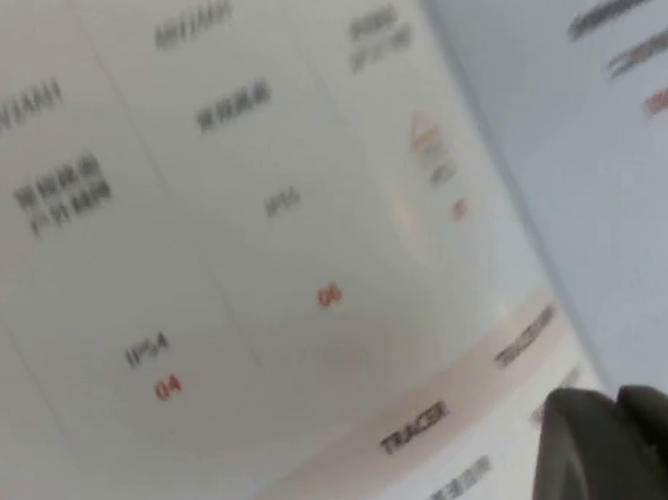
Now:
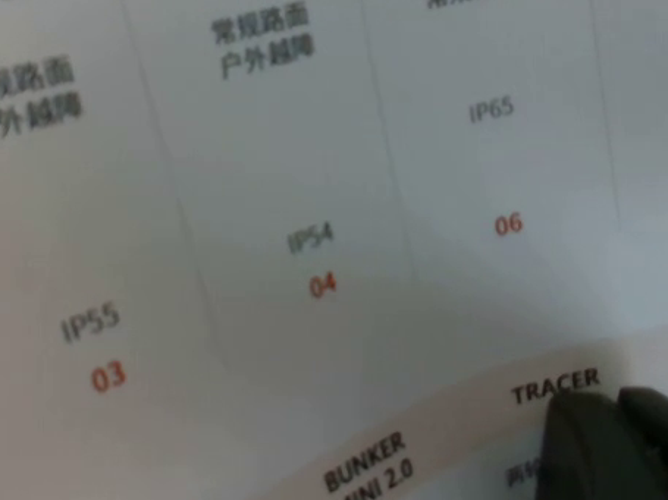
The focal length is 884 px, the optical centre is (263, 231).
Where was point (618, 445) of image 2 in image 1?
on the gripper
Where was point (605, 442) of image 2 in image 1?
on the gripper
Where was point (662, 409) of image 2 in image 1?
on the gripper
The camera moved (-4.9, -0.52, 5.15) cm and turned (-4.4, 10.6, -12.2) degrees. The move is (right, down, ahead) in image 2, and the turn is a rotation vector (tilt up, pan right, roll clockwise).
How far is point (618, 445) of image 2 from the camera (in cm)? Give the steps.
In image 1: it moves with the camera, so can't triangulate
Estimated depth ≈ 9.5 cm
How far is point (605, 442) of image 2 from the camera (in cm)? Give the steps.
In image 1: it moves with the camera, so can't triangulate
Estimated depth ≈ 9.6 cm
